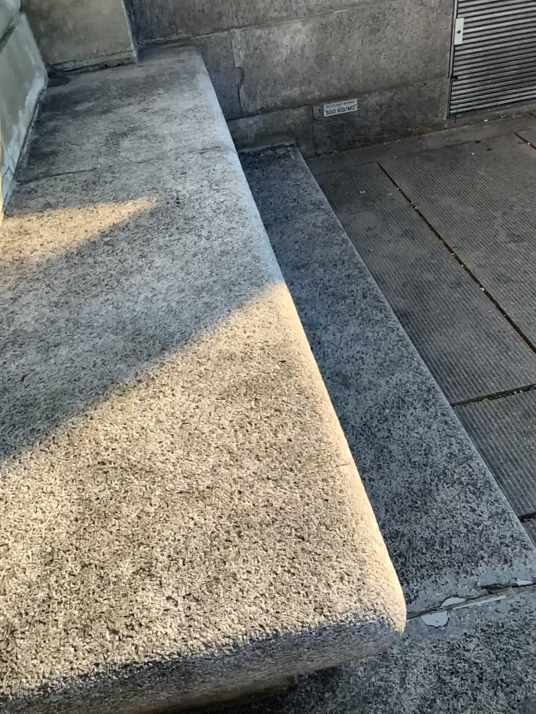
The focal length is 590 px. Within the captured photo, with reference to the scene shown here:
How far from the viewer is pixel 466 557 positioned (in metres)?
1.31

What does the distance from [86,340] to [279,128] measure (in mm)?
2330

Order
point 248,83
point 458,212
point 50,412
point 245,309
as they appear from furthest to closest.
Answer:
point 248,83
point 458,212
point 245,309
point 50,412

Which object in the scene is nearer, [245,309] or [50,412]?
[50,412]

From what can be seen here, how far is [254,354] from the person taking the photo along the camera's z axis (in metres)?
1.06

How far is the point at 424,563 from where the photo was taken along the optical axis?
131 centimetres

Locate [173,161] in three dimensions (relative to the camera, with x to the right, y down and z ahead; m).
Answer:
(-0.27, -0.55, 1.74)

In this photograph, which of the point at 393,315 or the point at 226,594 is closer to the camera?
the point at 226,594

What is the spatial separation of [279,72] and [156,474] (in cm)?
262

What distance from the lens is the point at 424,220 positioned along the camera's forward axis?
103 inches

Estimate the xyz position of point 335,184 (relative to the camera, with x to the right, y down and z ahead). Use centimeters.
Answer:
(34, -83, 296)

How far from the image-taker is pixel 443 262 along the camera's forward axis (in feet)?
7.71

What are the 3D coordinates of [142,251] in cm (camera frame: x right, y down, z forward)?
(-29, -23, 136)

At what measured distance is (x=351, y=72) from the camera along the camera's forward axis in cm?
302

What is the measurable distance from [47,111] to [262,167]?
43.5 inches

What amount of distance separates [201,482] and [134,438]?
5.8 inches

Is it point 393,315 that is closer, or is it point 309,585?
point 309,585

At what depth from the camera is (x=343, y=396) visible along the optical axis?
1701mm

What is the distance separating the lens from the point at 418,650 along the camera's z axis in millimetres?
1181

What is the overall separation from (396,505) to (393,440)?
195mm

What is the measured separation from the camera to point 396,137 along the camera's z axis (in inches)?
128

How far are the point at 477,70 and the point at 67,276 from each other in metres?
2.75

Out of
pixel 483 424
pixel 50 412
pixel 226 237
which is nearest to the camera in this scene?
pixel 50 412
